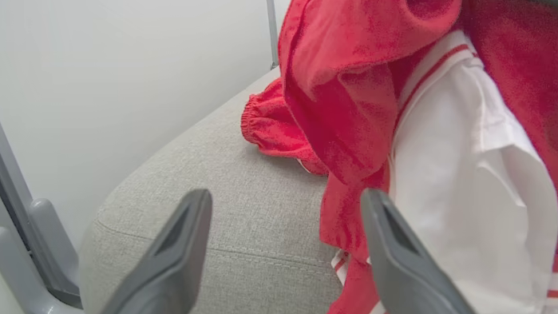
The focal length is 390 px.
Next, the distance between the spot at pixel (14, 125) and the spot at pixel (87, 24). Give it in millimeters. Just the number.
227
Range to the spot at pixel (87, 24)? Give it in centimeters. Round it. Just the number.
72
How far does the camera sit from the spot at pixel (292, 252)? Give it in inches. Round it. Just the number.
12
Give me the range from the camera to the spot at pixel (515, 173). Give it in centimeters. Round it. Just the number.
15
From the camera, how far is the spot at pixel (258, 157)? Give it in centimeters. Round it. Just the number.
41
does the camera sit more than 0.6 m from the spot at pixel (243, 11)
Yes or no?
yes
